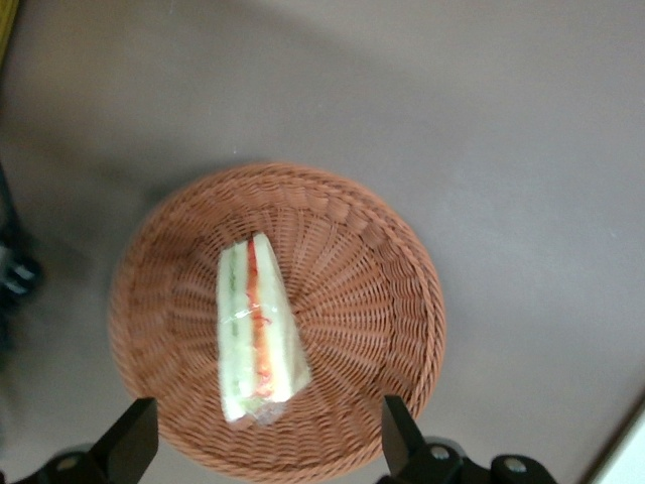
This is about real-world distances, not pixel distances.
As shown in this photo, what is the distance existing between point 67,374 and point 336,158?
14.01 inches

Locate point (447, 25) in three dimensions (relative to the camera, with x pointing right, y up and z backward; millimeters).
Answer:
(111, 200, -351)

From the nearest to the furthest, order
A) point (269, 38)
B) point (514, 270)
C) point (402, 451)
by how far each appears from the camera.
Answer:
point (402, 451) < point (269, 38) < point (514, 270)

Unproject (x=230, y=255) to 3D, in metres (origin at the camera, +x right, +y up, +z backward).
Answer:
(-0.085, -0.008, -0.350)

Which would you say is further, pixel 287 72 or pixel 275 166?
pixel 287 72

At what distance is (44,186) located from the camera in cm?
37.9

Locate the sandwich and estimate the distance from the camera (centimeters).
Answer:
[256,333], 29.7 centimeters

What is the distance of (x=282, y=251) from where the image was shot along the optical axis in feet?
1.209

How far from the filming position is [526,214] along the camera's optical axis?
1.225 ft

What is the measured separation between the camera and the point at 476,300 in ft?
1.266

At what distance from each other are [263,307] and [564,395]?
325mm

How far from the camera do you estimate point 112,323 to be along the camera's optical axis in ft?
1.118

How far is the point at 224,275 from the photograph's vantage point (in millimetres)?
338

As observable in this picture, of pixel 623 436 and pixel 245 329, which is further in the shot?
pixel 623 436

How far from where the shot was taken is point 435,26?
13.85 inches

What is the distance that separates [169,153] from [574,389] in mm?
468

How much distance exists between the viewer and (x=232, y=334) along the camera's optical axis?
0.301 metres

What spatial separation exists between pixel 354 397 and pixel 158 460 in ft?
0.734
